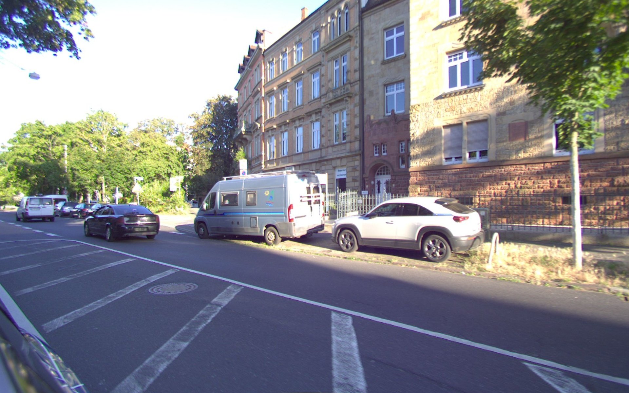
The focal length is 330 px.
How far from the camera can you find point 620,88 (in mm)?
6335

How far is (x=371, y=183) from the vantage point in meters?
21.2

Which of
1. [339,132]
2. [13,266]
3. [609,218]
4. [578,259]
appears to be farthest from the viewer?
[339,132]

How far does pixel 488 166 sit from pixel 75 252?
636 inches

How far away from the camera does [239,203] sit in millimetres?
14063

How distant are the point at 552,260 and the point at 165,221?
12.1 meters

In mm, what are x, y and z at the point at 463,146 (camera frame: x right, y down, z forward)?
(7401, -2274, 15694)

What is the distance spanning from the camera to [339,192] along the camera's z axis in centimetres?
1934

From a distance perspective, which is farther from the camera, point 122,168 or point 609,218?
point 122,168

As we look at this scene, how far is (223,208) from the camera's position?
12927 millimetres

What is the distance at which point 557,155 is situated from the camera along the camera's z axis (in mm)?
13262

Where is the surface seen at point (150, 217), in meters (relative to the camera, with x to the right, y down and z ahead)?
(-5.91, 0.80, 12.11)

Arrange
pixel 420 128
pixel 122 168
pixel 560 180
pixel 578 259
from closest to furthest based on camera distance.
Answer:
pixel 578 259, pixel 560 180, pixel 420 128, pixel 122 168

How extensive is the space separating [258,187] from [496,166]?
1074cm

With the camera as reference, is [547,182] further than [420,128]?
No

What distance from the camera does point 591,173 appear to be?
12.6 m

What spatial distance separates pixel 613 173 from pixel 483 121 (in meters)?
5.15

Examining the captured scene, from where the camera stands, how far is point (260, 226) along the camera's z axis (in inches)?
462

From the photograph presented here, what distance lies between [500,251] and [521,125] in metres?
8.94

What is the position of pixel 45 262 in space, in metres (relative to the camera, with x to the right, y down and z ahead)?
(-6.28, 1.54, 7.77)

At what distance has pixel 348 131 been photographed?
22.4 meters

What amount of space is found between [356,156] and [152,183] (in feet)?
82.1

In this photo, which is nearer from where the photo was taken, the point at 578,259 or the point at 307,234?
the point at 578,259
